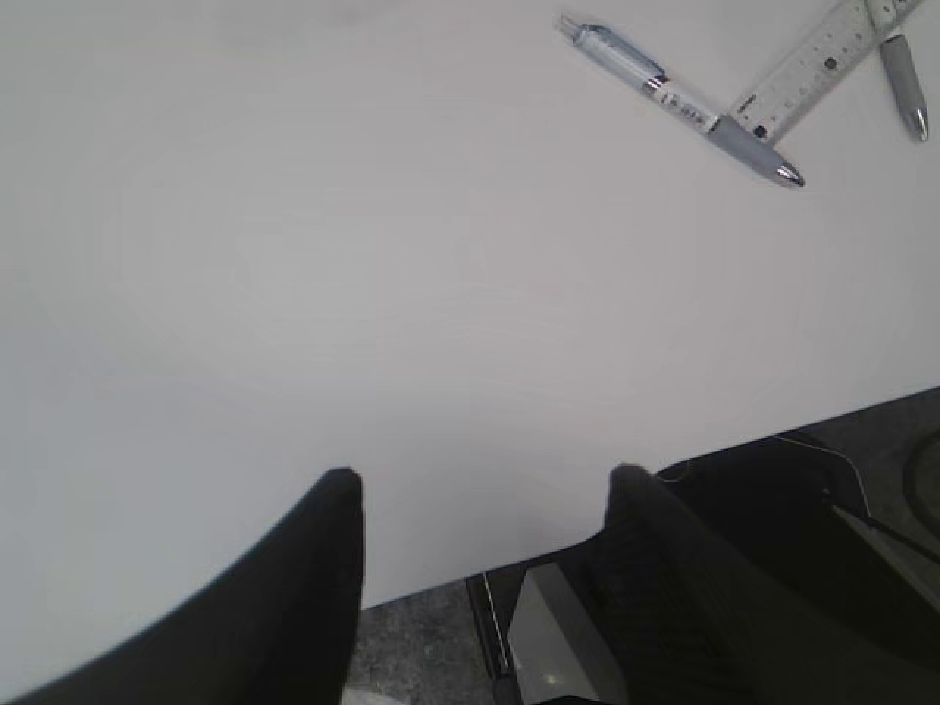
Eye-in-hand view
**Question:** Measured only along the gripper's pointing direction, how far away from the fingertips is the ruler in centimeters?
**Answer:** Approx. 30.8 cm.

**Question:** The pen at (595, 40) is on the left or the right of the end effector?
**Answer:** Right, judging by the image.

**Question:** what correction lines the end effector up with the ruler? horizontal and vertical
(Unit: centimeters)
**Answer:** Move the gripper 19.5 cm right and 8.4 cm up.

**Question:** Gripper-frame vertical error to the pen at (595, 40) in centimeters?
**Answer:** That's 7.7 cm up, gripper frame.

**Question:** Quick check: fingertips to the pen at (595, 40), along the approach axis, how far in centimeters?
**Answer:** Approximately 29.3 cm.

